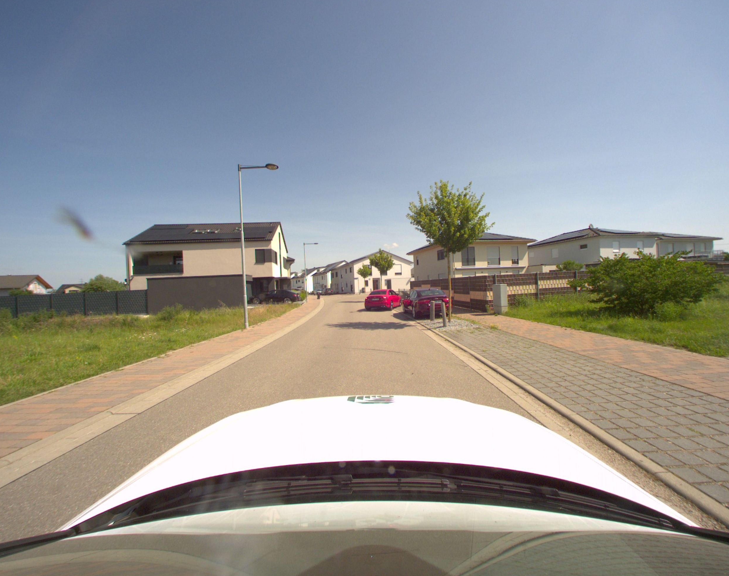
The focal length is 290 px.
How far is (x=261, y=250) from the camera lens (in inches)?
1127

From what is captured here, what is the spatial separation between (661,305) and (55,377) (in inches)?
586

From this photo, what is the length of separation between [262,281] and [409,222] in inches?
945

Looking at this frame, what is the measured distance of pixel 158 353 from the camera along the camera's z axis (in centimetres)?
685

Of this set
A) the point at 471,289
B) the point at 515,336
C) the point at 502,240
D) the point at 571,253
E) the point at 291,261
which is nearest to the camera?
the point at 515,336

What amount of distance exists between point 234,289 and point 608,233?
132 feet

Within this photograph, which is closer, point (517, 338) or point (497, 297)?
point (517, 338)

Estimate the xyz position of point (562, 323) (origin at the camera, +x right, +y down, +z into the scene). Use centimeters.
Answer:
(623, 110, 894)

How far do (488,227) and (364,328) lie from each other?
20.0 feet

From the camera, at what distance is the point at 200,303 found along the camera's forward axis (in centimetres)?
2555

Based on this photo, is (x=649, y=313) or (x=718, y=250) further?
(x=718, y=250)

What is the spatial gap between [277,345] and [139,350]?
3464 millimetres

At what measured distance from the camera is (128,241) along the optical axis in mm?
27392

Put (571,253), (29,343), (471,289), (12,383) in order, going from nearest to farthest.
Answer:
(12,383), (29,343), (471,289), (571,253)

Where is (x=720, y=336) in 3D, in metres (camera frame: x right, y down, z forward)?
(7.06, 0.95, 5.60)

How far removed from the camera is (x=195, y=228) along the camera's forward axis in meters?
31.3

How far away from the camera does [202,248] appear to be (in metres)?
28.0

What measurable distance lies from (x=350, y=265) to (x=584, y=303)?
4873 cm

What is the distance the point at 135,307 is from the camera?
2508cm

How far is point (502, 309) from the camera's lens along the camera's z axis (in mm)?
12797

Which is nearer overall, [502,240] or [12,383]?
[12,383]

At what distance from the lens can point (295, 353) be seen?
6.90 metres

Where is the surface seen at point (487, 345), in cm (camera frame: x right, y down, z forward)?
(299, 139, 691)
